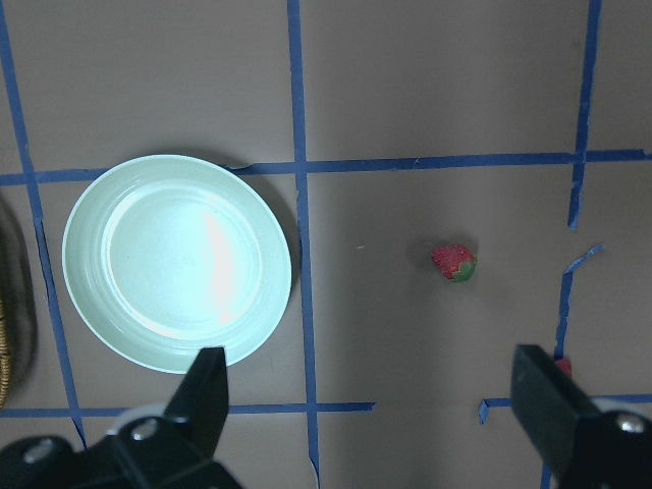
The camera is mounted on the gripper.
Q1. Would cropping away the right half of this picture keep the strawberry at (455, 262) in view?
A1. No.

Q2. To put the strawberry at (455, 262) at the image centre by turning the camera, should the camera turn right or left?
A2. Right.

